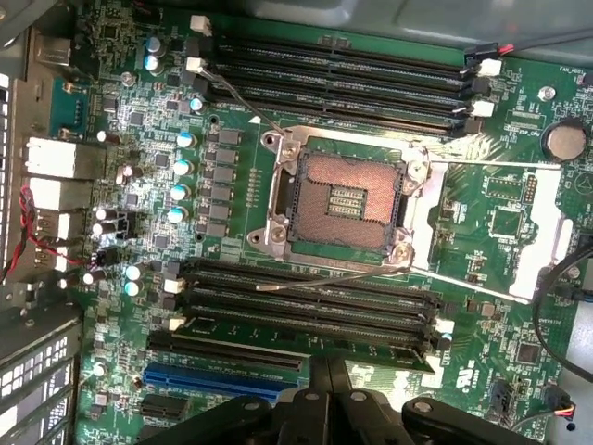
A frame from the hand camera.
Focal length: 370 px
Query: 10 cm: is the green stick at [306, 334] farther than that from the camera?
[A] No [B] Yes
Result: B
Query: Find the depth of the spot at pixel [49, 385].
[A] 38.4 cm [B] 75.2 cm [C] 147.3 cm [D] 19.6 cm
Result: D
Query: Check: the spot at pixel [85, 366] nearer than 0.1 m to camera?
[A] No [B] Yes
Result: A
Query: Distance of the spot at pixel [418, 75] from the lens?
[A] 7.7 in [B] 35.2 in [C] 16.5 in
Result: A
